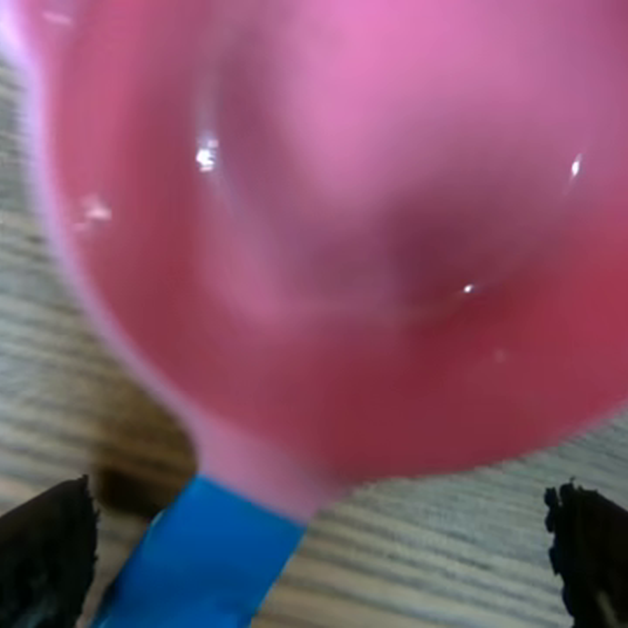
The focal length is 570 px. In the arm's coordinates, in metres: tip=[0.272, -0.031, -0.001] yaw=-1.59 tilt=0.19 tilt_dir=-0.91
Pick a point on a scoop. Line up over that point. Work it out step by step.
Scoop: at (423, 215)
Going straight down, the gripper lands at: (321, 471)
Offset right in the image ≈ 0.015 m
Offset up in the image ≈ 0.049 m
Image right, in the arm's axes = (cos(yaw), sin(yaw)) = (cos(-1.59), sin(-1.59)) = (-0.019, -1.000)
Image up, in the arm's axes = (-sin(yaw), cos(yaw)) = (1.000, -0.019)
Move = offset right × image right + offset up × image up = 0.015 × (-0.019, -1.000) + 0.049 × (1.000, -0.019) = (0.049, -0.016) m
Target = tip + move = (0.272, -0.031) + (0.049, -0.016) = (0.321, -0.047) m
Distance to move = √(0.049² + (-0.016)²) = 0.052 m
Lined up before moving (within 0.02 m)? 0.052 ≥ 0.02, so no
